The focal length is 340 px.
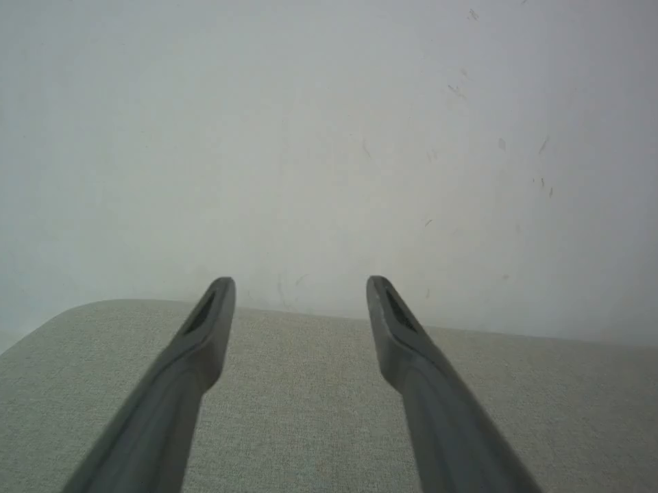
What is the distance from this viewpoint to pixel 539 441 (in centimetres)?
29.4

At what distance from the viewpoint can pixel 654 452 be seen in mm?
295

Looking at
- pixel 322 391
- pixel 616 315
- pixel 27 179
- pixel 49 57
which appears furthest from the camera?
pixel 616 315

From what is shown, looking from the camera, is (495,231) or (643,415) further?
(495,231)

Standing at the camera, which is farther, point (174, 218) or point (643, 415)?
point (174, 218)

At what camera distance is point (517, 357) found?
425mm

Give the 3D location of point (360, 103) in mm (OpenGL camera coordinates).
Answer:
(46, 211, -496)

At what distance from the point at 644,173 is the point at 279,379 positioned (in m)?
0.62

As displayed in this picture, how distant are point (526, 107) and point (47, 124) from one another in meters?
0.74

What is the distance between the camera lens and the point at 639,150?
0.51m

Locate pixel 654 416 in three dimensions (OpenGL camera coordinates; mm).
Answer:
(330, -173, -341)

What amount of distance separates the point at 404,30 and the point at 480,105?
0.15m

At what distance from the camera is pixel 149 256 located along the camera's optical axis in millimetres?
590

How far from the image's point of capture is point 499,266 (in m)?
0.59

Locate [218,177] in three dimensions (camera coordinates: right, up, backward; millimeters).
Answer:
(-179, 111, -538)

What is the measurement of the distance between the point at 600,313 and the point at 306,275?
534 mm

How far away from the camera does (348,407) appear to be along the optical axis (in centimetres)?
30.9

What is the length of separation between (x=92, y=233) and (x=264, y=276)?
0.31 meters

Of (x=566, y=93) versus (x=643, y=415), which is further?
(x=566, y=93)

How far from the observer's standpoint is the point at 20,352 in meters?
0.36

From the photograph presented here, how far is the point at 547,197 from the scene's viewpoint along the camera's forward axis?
54.3 centimetres

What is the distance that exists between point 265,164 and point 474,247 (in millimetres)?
370

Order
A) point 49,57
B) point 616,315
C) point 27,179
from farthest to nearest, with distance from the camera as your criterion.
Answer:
point 616,315, point 27,179, point 49,57
